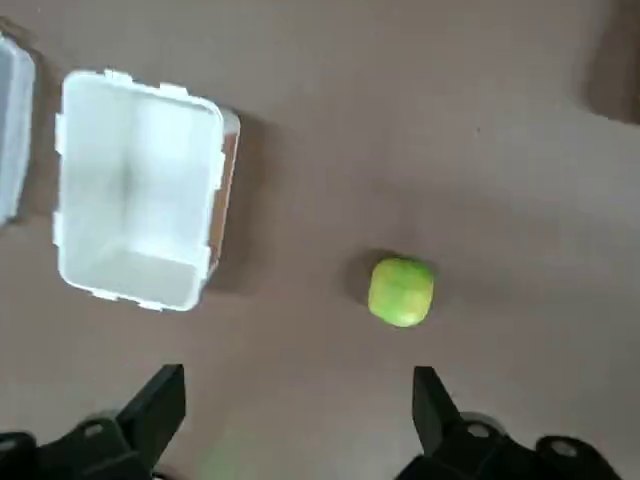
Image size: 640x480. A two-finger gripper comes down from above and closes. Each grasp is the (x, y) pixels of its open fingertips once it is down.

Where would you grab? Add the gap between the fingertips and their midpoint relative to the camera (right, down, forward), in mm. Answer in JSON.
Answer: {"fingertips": [[202, 207], [228, 213]], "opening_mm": 29, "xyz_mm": [-113, -37, 413]}

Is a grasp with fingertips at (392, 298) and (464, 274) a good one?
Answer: No

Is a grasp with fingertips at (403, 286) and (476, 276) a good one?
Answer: No

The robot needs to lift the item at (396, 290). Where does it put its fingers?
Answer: [[365, 303], [436, 278]]

